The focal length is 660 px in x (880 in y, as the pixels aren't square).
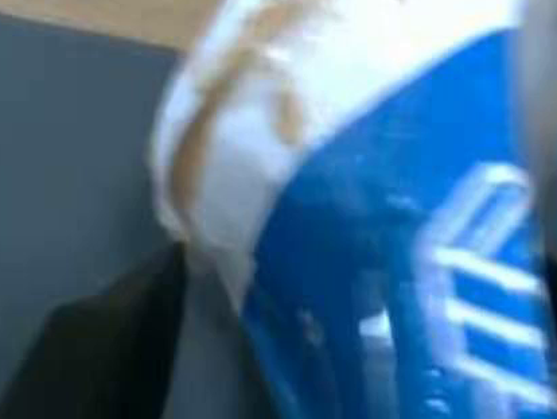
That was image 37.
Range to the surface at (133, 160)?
The camera sees the surface at (133, 160) at a depth of 196 mm.
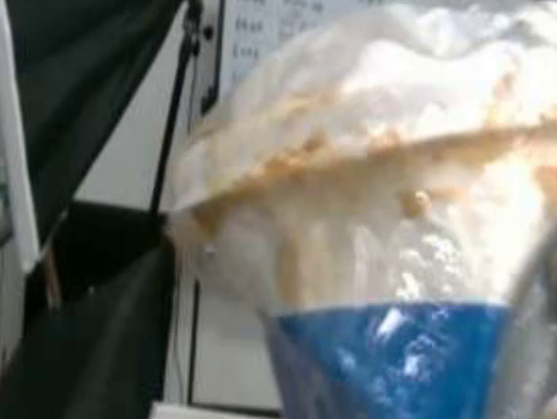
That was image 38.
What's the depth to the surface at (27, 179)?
The distance from the camera to the surface at (27, 179) is 1062 mm.
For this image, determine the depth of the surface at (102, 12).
The surface at (102, 12) is at a depth of 1126 mm.
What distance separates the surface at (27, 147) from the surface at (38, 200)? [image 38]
Taking depth into account, the surface at (27, 147) and the surface at (38, 200) are 70 mm apart.
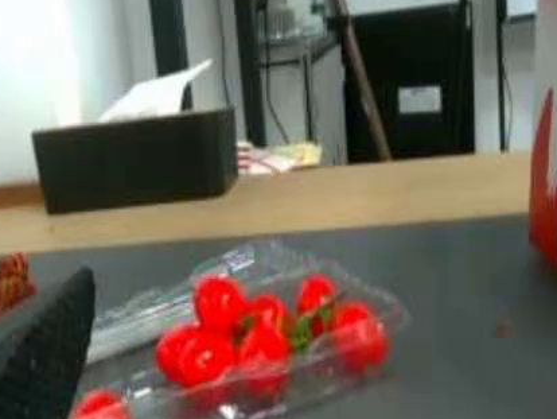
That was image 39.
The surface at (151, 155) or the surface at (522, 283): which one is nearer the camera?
The surface at (151, 155) and the surface at (522, 283) differ in depth, and the closer of them is the surface at (522, 283).
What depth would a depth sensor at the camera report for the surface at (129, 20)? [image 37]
Measured from the camera, the surface at (129, 20) is 222 mm away.
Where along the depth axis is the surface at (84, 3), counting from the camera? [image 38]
The distance from the camera to the surface at (84, 3) is 1100 mm.
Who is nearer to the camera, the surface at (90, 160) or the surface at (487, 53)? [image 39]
Of the two, the surface at (90, 160) and the surface at (487, 53), the one nearest the camera is the surface at (90, 160).
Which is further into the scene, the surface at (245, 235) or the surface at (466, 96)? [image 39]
Of the two, the surface at (245, 235) and the surface at (466, 96), the farther is the surface at (466, 96).
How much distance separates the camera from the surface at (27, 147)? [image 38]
Relative to the camera, the surface at (27, 147) sits at a depth of 1090 mm.
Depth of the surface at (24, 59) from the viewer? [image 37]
Relative to the camera, the surface at (24, 59) sits at a depth of 212 mm.
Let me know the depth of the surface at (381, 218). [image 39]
The surface at (381, 218) has a depth from the camera of 638 mm.
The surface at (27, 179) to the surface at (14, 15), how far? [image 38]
As the crow flies, the surface at (27, 179) to the surface at (14, 15) is 190 mm.
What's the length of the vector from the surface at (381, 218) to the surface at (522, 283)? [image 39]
A string stretched from the surface at (381, 218) to the surface at (522, 283) would measure 202 mm.
